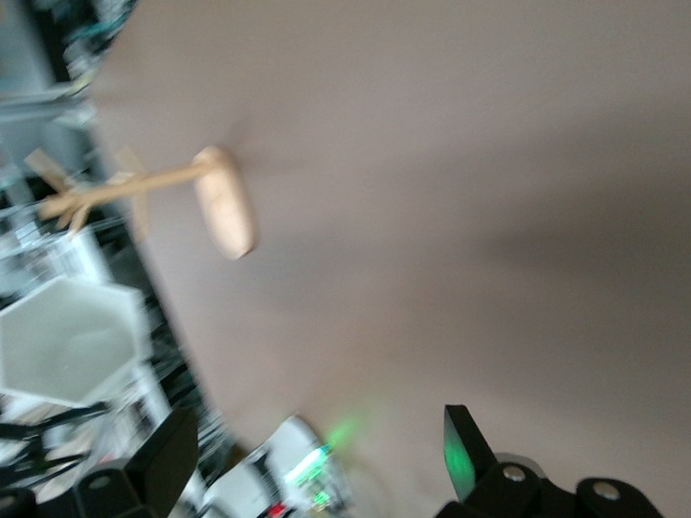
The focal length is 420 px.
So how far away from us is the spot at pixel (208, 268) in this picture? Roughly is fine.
90 cm

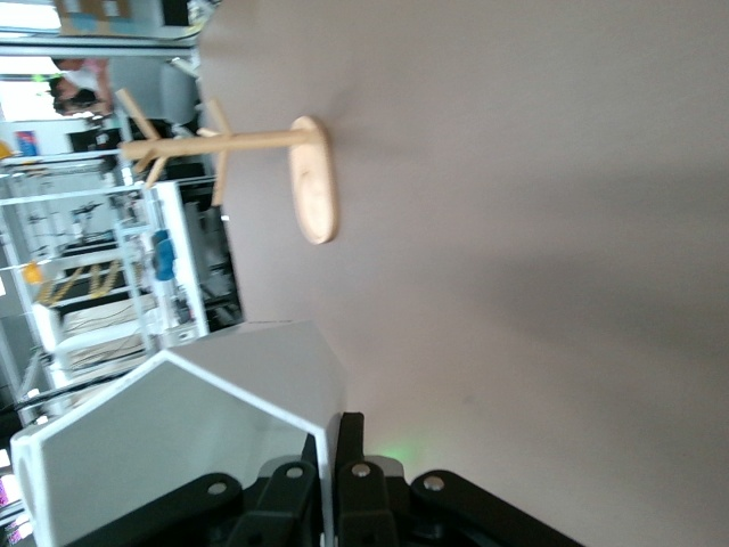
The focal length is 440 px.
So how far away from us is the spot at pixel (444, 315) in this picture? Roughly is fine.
56 cm

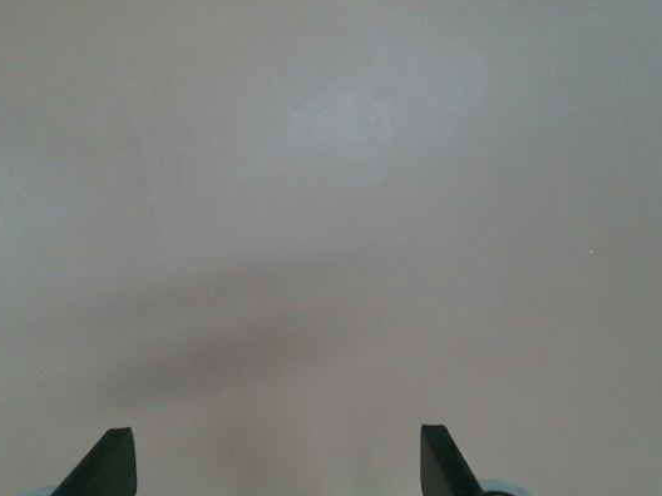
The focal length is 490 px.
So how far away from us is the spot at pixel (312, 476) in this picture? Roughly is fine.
71 cm

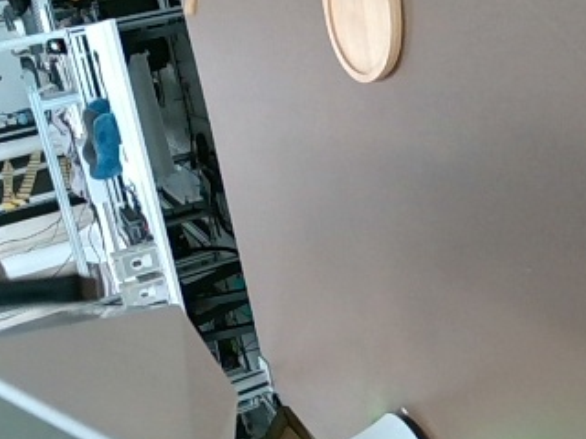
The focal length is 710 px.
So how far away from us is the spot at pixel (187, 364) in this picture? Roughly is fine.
19 cm

